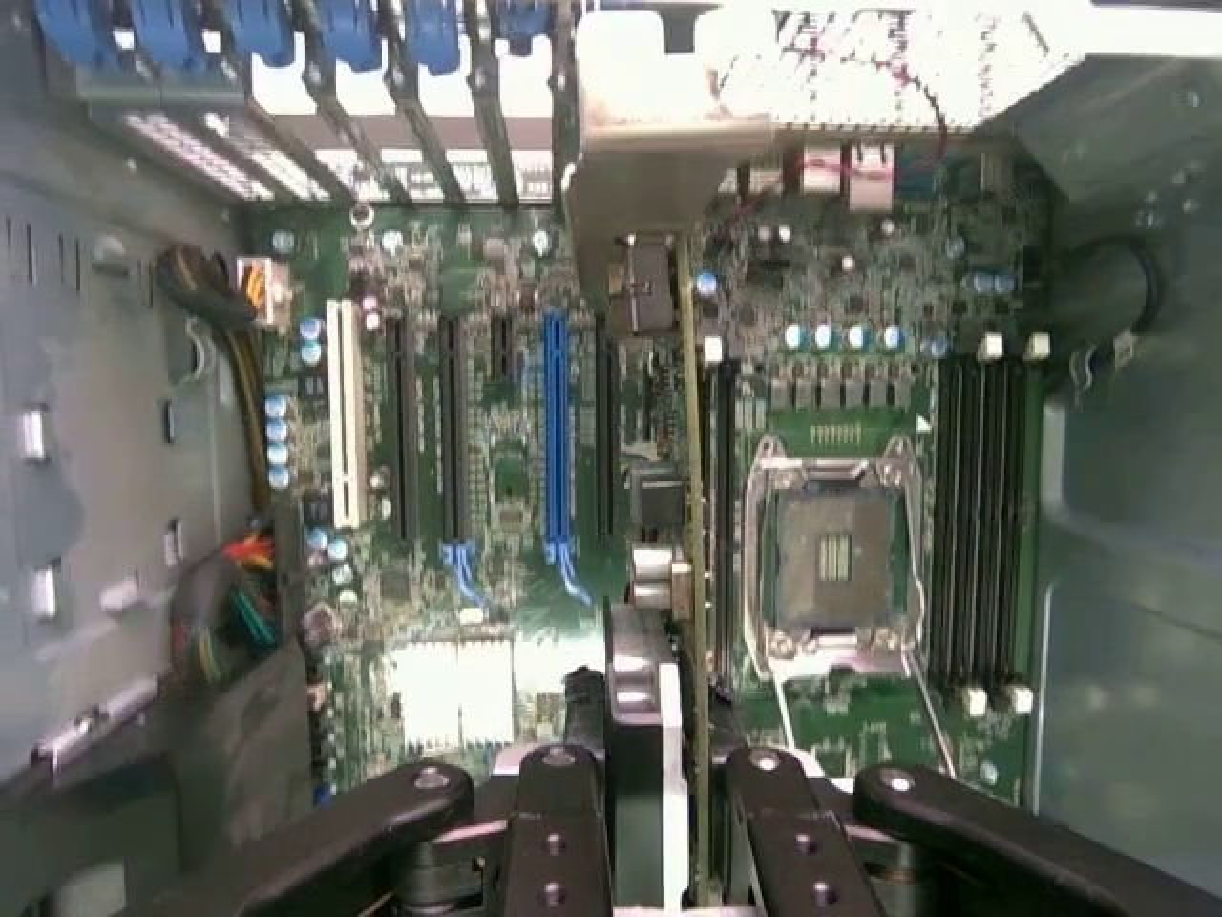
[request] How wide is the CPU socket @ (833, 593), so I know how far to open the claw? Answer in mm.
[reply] 73 millimetres
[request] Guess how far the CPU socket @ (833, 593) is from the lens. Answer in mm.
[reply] 317 millimetres
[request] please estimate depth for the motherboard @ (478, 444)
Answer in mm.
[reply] 303 millimetres
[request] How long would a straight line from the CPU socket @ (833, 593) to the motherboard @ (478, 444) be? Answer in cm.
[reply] 16.0 centimetres
